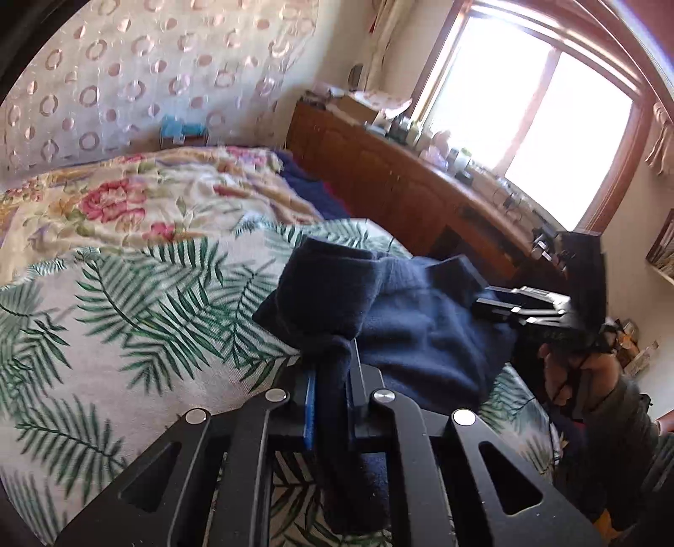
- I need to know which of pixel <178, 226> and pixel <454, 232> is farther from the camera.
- pixel <454, 232>
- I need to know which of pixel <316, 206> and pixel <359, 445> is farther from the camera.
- pixel <316, 206>
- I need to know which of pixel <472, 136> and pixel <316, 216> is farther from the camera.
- pixel <472, 136>
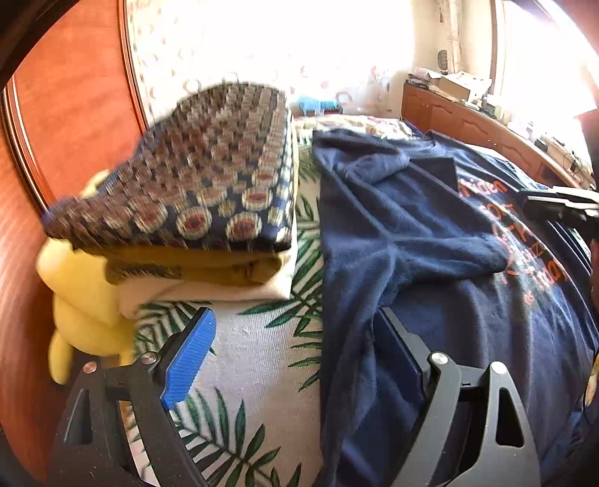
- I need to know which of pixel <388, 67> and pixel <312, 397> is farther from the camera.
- pixel <388, 67>
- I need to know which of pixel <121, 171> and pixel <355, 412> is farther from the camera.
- pixel <121, 171>
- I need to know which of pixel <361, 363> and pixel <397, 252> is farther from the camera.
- pixel <397, 252>
